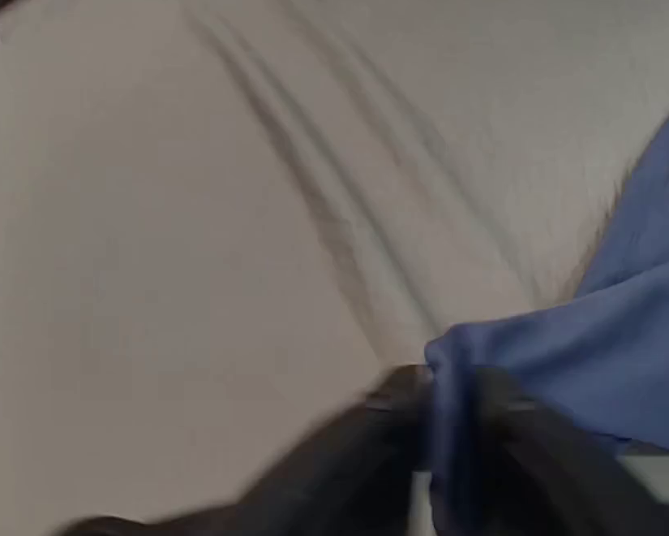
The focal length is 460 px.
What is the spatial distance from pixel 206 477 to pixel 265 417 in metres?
0.041

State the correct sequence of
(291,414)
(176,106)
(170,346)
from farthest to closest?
(176,106) > (170,346) > (291,414)

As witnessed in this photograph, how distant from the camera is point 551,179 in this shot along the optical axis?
28.1 centimetres

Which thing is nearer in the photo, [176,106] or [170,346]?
[170,346]

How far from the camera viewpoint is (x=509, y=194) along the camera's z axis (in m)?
0.276

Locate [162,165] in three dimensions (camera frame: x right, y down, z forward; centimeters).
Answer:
(-12.7, -6.8, 32.1)

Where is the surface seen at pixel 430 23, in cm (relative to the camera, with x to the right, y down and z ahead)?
(9.3, -25.0, 42.1)

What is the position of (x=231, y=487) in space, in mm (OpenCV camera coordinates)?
(-50, 100, 198)

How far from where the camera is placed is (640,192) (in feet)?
0.847

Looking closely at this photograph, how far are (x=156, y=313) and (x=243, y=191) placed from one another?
97 mm

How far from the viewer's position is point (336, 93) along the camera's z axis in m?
0.353

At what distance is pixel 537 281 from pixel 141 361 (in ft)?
0.714

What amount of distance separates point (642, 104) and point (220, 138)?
0.356 meters

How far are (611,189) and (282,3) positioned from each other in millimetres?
411

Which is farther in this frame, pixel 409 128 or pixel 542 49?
pixel 542 49

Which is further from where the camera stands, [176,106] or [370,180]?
[176,106]

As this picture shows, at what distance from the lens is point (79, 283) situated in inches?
10.57

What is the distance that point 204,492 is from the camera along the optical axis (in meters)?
0.198

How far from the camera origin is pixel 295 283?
255 millimetres

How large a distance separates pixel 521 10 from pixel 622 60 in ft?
0.455

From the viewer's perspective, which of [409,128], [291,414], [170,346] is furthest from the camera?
[409,128]

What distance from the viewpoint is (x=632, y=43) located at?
38.0 cm

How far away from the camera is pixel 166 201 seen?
0.300 meters
